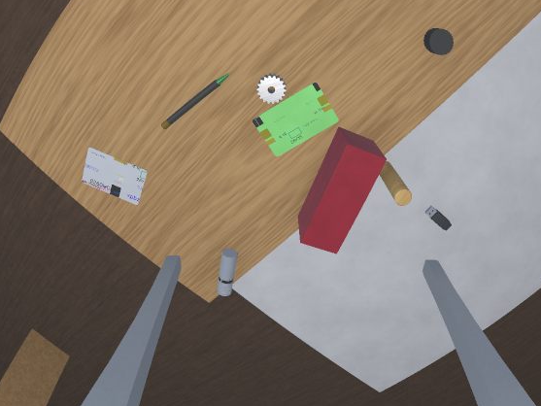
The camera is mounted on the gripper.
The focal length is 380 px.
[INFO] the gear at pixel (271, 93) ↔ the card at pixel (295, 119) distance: 4.9 cm.
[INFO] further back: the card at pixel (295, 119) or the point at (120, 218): The point at (120, 218).
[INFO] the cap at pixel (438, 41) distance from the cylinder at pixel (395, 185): 16.8 cm.
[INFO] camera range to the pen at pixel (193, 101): 40.8 cm.
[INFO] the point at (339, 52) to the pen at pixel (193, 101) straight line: 17.1 cm.
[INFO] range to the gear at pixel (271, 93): 39.0 cm.
